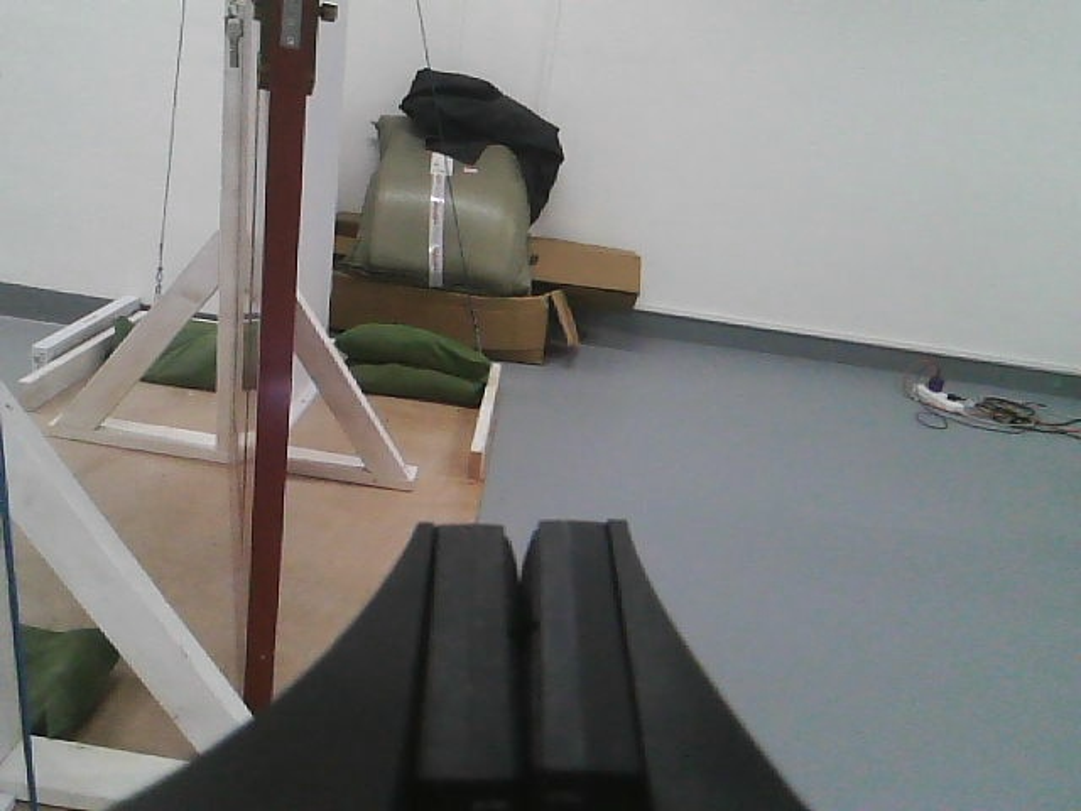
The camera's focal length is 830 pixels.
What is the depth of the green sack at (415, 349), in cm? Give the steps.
Actual span ≈ 45.6 cm
Endpoints: (338, 337), (489, 361)
Apparent span = √((489 − 338)² + (361 − 337)²) = 153 px
Depth = focal length × actual span ÷ apparent span = 830 × 45.6 ÷ 153 = 247.4 cm
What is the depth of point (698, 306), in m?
3.494
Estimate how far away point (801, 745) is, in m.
1.407
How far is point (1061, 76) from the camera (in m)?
3.126
